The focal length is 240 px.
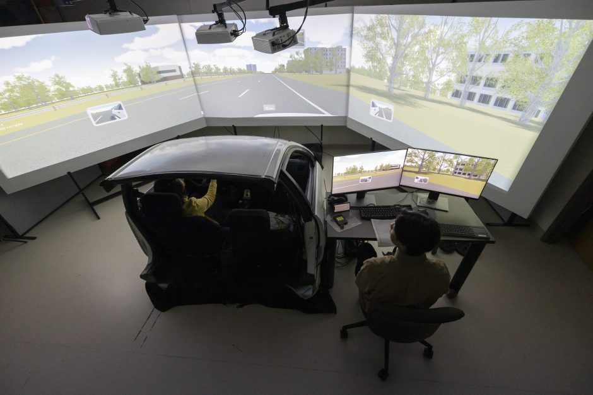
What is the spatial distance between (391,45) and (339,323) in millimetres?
3084

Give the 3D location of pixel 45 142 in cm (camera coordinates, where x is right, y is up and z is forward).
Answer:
(-294, 64, 276)

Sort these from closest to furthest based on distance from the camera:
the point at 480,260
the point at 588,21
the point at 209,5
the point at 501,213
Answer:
the point at 588,21
the point at 480,260
the point at 501,213
the point at 209,5

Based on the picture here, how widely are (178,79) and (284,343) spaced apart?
392 cm

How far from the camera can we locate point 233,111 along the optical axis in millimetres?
4094

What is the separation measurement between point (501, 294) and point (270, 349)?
6.63ft

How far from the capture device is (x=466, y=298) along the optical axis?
2.03 meters

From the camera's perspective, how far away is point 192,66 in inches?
148

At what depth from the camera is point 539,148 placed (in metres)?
1.99

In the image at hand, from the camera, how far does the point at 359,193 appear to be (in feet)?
6.58

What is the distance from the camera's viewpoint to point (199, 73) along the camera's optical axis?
12.5 ft

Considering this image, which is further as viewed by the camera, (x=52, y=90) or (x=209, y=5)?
(x=209, y=5)

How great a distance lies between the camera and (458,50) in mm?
2254

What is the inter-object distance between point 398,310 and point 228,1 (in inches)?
104

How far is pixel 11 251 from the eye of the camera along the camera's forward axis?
2.76m

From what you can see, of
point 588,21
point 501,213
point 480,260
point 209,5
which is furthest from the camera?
point 209,5

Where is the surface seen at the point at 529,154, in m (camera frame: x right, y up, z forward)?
(2.04, 0.37, 2.06)

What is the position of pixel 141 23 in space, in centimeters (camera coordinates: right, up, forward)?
(-139, 156, 212)

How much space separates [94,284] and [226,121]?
117 inches

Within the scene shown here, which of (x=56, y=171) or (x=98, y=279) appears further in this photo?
(x=56, y=171)

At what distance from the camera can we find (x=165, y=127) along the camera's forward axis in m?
3.75

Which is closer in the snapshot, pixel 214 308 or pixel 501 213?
pixel 214 308

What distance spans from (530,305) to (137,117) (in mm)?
4937
